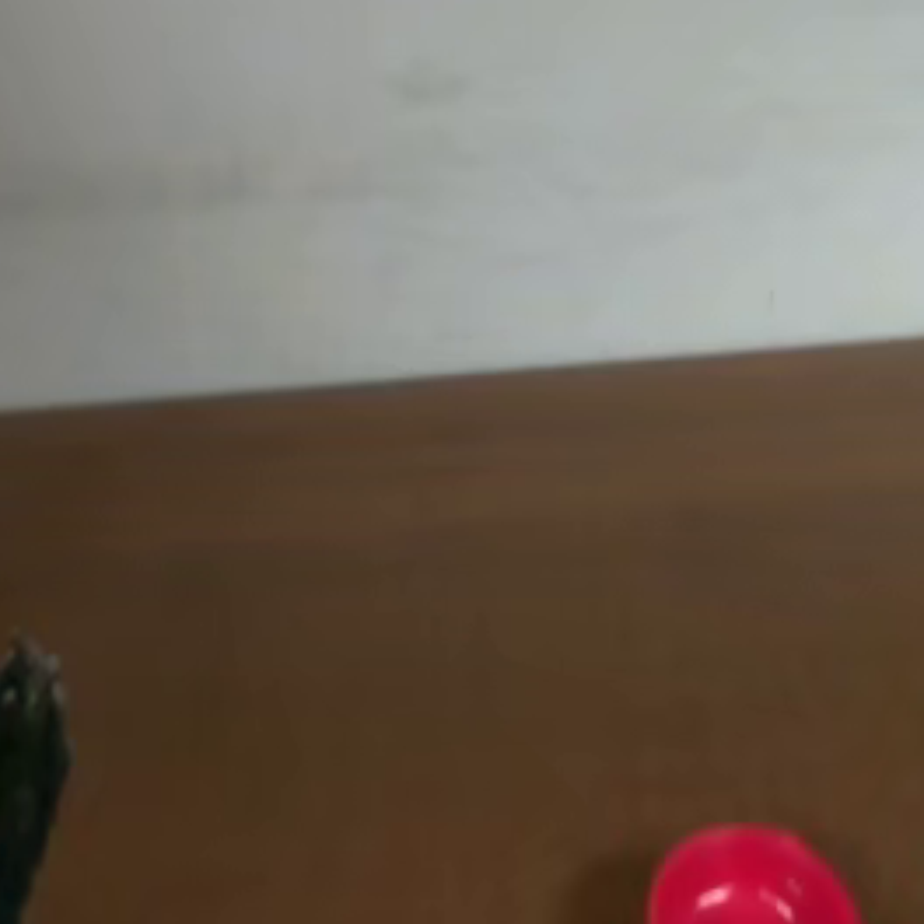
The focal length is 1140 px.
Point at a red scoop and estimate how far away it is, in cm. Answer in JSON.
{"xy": [743, 897], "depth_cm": 33.4}
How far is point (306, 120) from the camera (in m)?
0.614
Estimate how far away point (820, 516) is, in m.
0.531
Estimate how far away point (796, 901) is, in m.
0.329
